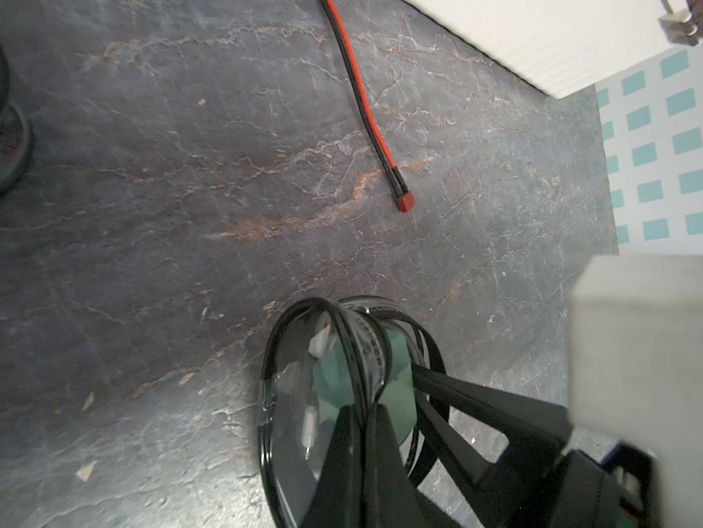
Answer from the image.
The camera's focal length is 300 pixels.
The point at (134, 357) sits 12.9 centimeters from the camera.
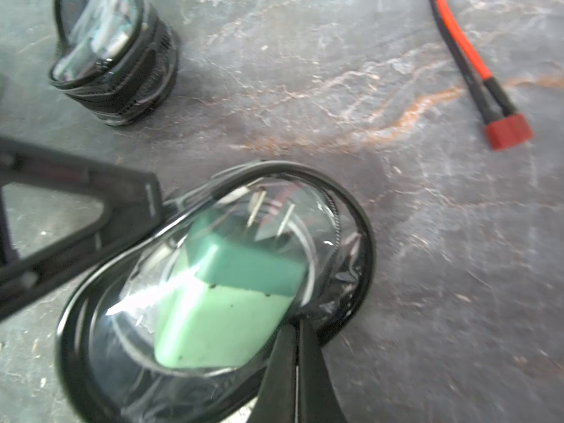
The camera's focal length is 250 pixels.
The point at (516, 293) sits 9.1 centimeters from the camera.
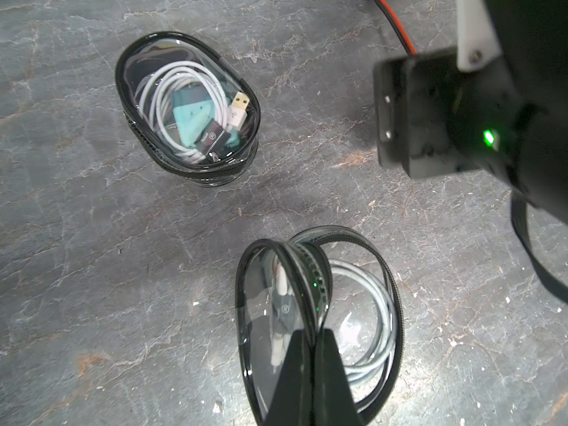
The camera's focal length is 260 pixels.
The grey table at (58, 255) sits 20.1 centimeters from the camera.
